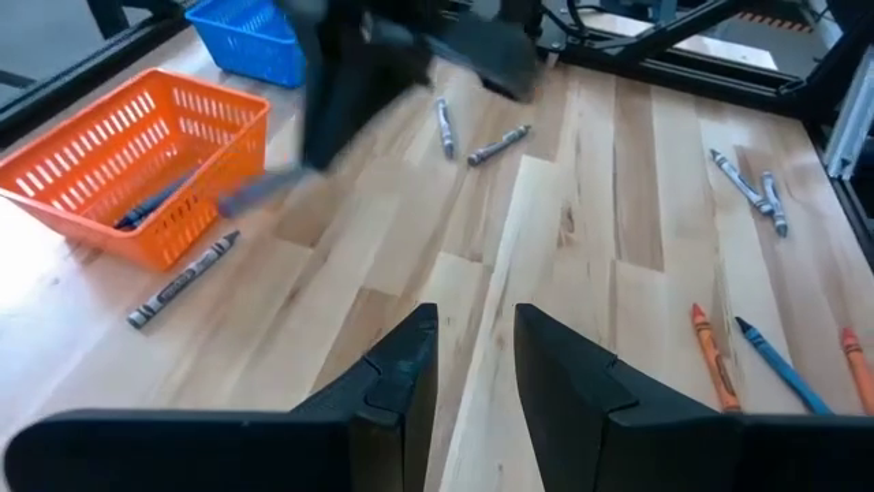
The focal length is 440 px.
[request] Along the camera axes (x forward, y right, z down), how far is the grey crayon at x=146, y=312 from the camera in each direction? Give signed values in cm.
[reply] (27.8, -18.6, 4.0)
